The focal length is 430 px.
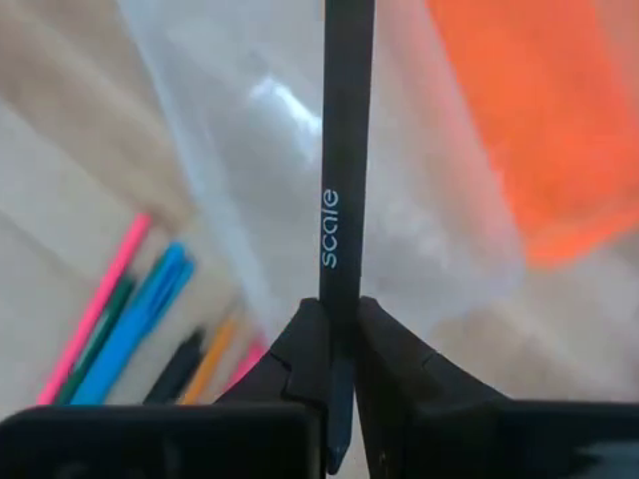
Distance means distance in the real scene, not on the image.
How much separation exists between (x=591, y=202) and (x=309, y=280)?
174mm

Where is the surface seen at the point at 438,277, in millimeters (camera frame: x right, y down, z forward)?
(66, 21, 246)

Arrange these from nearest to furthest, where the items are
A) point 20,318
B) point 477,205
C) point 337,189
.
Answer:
point 337,189
point 20,318
point 477,205

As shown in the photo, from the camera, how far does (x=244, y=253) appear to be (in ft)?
0.748

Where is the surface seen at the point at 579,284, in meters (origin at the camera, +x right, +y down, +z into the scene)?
(0.155, 0.027, 0.266)

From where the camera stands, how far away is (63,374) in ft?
0.680

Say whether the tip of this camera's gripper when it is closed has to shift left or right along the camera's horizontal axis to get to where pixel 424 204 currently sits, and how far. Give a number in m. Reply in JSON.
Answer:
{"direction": "right", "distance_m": 0.054}

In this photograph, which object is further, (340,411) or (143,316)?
(143,316)

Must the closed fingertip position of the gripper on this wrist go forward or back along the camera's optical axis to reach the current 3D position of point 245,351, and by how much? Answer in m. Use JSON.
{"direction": "forward", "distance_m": 0.118}

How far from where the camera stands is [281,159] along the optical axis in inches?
9.04

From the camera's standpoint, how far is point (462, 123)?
235 mm

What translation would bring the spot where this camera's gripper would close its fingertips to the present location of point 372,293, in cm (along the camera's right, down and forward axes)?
(2.5, 1.0, 12.9)

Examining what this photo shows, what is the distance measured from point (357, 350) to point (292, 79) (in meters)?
0.183

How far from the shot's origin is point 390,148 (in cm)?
24.0

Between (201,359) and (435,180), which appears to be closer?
(201,359)

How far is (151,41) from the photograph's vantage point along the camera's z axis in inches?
8.68

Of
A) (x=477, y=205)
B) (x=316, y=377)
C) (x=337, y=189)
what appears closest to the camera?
(x=316, y=377)

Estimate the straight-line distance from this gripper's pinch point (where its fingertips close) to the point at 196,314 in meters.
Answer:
0.135

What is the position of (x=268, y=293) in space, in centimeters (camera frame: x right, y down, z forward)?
(-2.8, 2.9, 23.0)

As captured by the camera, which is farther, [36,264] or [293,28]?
[293,28]

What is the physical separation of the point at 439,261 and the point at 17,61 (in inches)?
9.66

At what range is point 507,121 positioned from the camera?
0.255 meters

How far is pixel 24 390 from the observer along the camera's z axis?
8.18 inches

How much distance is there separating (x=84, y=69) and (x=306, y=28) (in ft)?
0.389

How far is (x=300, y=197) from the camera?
0.231m

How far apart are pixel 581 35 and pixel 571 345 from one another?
0.183 m

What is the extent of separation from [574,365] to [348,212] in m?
0.240
